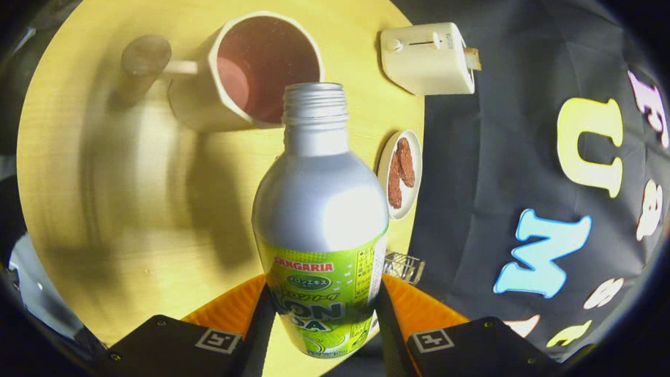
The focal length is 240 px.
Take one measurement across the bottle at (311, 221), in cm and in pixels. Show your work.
Actual size ~ 5.7 cm
Edge pixels: (251, 221), (388, 221)
Size in pixels = 388 - 251 = 137 px
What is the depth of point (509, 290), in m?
0.54
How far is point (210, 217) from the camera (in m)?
0.23
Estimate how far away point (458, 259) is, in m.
0.66
